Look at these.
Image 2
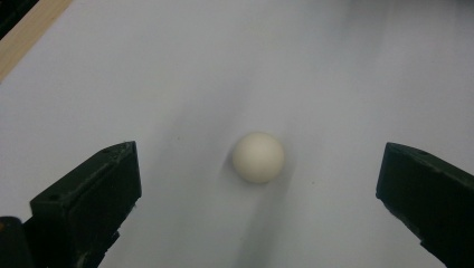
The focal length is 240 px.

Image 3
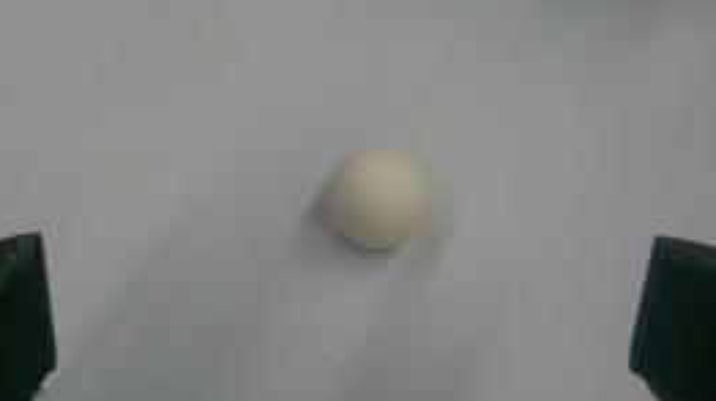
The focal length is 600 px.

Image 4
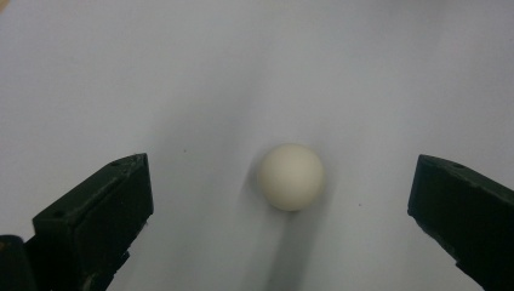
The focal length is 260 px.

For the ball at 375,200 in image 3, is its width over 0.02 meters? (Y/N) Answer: Y
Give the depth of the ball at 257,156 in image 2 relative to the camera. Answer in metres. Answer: 0.180 meters
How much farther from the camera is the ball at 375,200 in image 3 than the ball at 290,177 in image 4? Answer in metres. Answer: 0.069 meters
